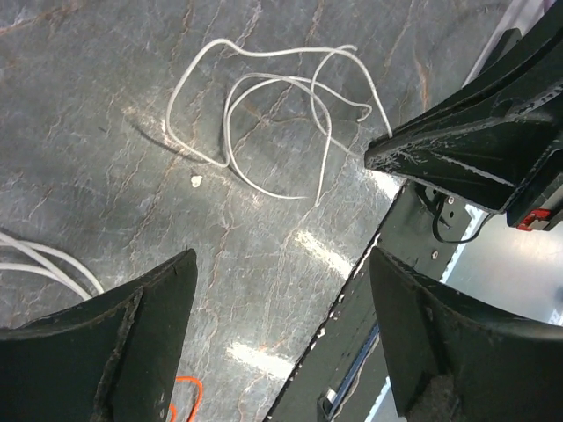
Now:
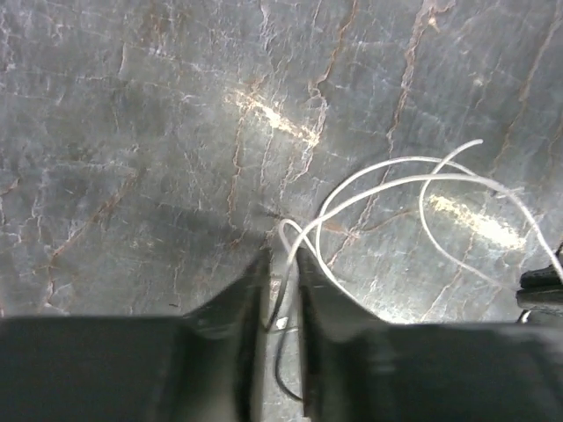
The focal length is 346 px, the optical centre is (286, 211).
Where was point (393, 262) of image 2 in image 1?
[290, 156]
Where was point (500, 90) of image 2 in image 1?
[374, 53]
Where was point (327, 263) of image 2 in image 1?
[241, 138]
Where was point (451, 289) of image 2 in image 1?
[329, 196]
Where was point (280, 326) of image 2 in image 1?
[193, 183]
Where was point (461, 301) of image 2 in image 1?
[333, 208]
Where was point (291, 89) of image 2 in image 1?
out of view
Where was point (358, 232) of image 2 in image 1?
[268, 120]
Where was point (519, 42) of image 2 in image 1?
[387, 25]
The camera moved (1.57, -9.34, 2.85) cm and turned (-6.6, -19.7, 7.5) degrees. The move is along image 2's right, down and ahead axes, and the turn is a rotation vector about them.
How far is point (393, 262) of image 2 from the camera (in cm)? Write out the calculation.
Same point in image 1: (290, 156)
Lens distortion: small
Corrected for the turn = (290, 156) rotated by (6.6, 19.7, -7.5) degrees = (405, 101)
Parallax in y = 101 - 262 = -161 px
Pixels from centre = 101 - 211 = -110 px
Depth = (focal length · move down - pixels from centre · move ahead) / parallax = (346 · (-9.34) - (-110) · 2.85) / (-161) = (-3231.64 - (-313.5)) / (-161) = -2918.14 / (-161) = 18.1 cm
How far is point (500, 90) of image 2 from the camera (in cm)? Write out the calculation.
Same point in image 1: (374, 53)
Lens distortion: small
Corrected for the turn = (374, 53) rotated by (6.6, 19.7, -7.5) degrees = (500, -51)
Parallax in y = -51 - 90 = -141 px
Pixels from centre = -51 - 211 = -262 px
Depth = (focal length · move down - pixels from centre · move ahead) / parallax = (346 · (-9.34) - (-262) · 2.85) / (-141) = (-3231.64 - (-746.7)) / (-141) = -2484.94 / (-141) = 17.6 cm
